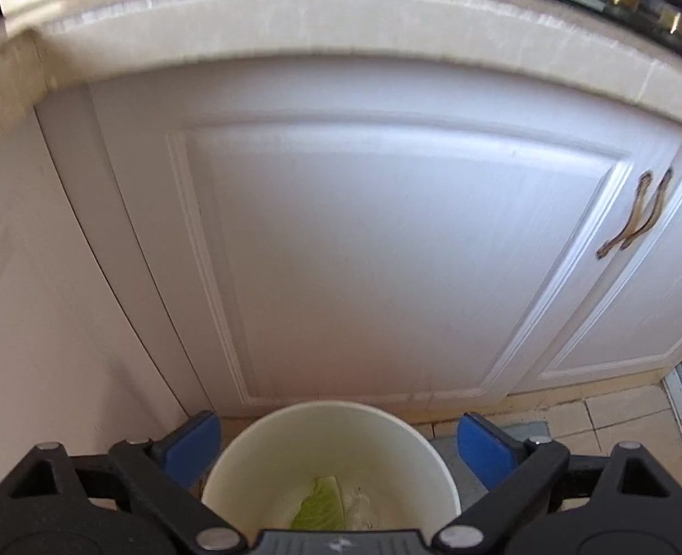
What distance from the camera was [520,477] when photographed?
76 millimetres

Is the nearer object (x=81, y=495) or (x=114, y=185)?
(x=81, y=495)

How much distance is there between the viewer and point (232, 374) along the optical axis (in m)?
0.627

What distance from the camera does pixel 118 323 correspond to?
1.518 ft

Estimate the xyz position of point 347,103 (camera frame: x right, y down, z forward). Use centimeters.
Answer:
(0.5, -13.8, 30.8)

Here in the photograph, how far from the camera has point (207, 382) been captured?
64.6 centimetres

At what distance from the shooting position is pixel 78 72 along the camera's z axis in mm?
208

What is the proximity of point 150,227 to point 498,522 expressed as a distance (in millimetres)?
408

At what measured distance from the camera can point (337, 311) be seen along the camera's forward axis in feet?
1.709

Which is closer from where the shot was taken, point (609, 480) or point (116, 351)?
point (609, 480)

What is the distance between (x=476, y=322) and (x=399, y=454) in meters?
0.234

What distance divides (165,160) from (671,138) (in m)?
0.508

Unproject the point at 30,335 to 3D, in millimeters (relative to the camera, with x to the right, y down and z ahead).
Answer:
(-261, 41, 275)

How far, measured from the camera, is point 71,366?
0.341 meters

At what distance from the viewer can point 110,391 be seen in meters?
0.423

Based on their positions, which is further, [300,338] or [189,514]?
[300,338]

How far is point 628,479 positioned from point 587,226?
431mm

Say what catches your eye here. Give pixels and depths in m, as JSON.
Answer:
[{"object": "green cabbage leaf", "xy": [320, 509], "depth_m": 0.509}, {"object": "white bin", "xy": [327, 451], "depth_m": 0.468}]
